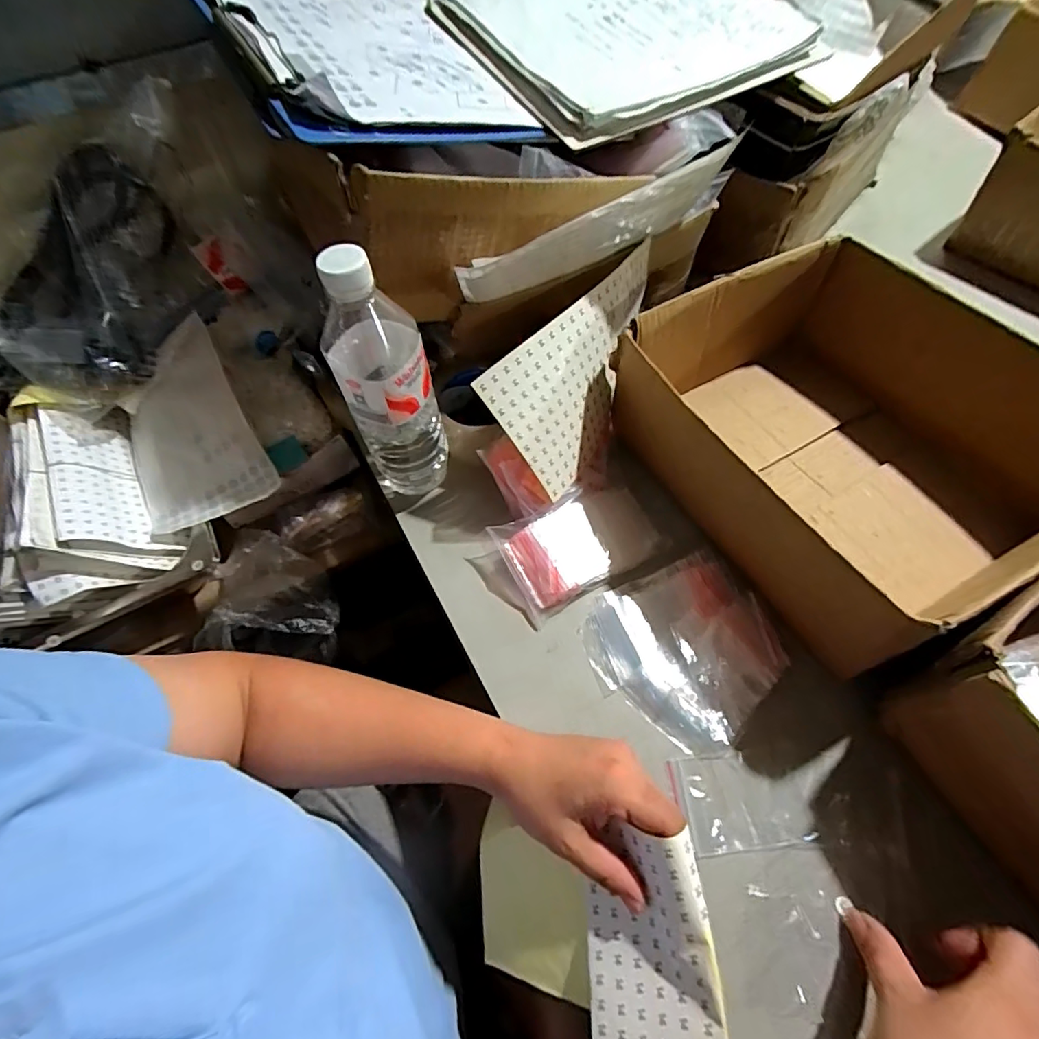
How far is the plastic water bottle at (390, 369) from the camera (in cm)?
42.3
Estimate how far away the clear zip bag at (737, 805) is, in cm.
36.1
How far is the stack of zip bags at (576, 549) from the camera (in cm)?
45.5
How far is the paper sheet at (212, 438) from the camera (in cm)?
53.3
